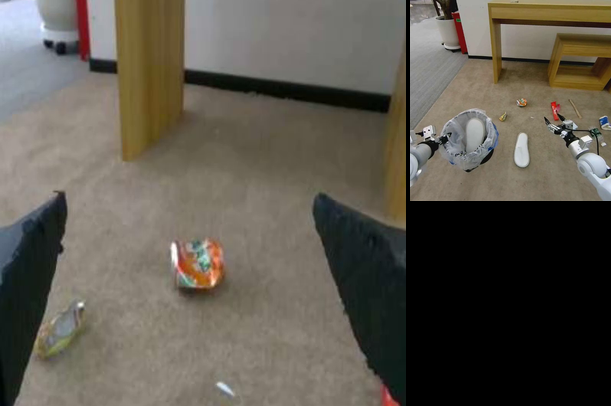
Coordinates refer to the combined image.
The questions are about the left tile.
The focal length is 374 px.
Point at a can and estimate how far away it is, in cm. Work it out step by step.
Location: (198, 263)
Endpoints: (172, 268), (223, 262)
Apparent size = sqrt((223 - 172)^2 + (268 - 262)^2) = 51 px
True size ≈ 9.3 cm
Distance = focal length * true size / apparent size = 374 * 9.3 / 51 = 68.2 cm
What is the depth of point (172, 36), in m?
1.194
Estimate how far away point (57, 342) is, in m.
0.584
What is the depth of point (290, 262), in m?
0.738
